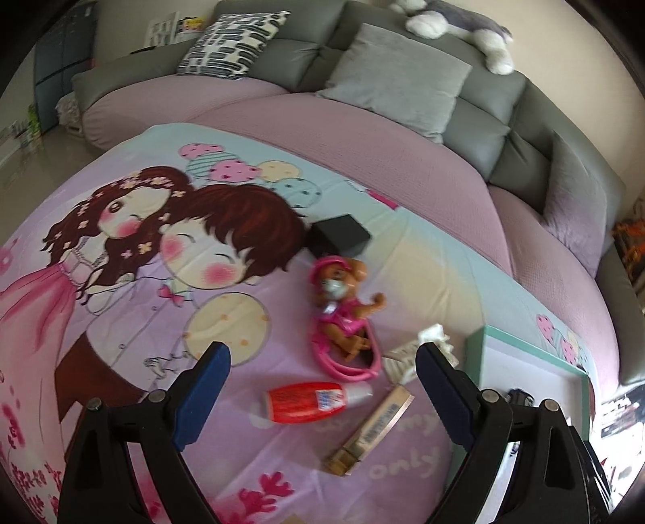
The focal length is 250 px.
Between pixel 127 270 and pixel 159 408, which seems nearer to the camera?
pixel 159 408

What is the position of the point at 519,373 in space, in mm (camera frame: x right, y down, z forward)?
(228, 110, 202)

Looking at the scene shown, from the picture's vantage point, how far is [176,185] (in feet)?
0.782

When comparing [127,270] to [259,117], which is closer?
[127,270]

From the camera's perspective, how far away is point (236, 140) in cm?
33.9

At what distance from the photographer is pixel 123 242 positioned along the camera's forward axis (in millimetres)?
185

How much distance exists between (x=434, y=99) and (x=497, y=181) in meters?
0.382

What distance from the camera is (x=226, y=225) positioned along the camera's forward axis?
225 millimetres

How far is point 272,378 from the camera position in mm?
164

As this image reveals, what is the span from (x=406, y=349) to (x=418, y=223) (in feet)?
0.629

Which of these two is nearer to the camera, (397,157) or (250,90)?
(397,157)

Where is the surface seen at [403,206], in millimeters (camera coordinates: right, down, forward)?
(126, -111, 358)

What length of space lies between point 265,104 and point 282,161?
0.320m

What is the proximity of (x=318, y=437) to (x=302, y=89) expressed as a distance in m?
1.037

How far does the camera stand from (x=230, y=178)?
0.267 meters

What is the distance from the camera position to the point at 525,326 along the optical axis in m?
0.252

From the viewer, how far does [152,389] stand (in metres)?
0.132
